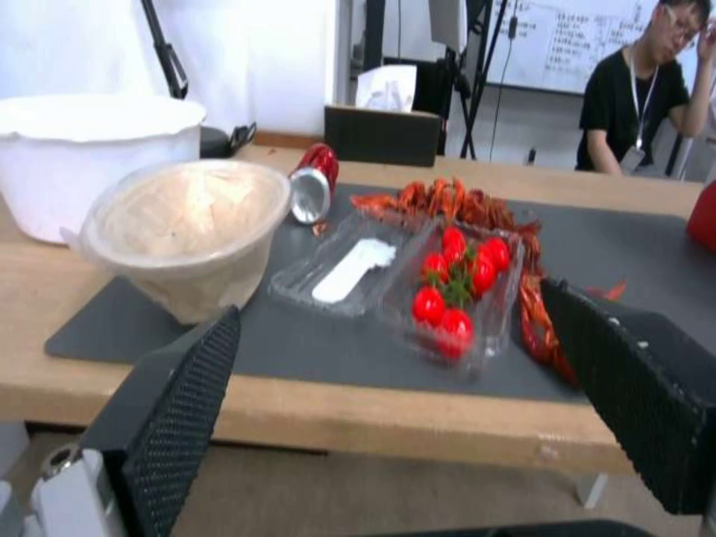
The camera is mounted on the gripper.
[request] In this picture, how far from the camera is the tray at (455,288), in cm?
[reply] 33.3
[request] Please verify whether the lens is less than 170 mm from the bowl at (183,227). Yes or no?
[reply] No
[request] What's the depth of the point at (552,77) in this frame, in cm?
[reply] 249.1
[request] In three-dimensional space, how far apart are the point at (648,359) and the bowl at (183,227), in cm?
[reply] 37.3
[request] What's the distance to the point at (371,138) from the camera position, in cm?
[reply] 72.9
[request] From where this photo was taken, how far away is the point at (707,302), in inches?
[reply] 15.5
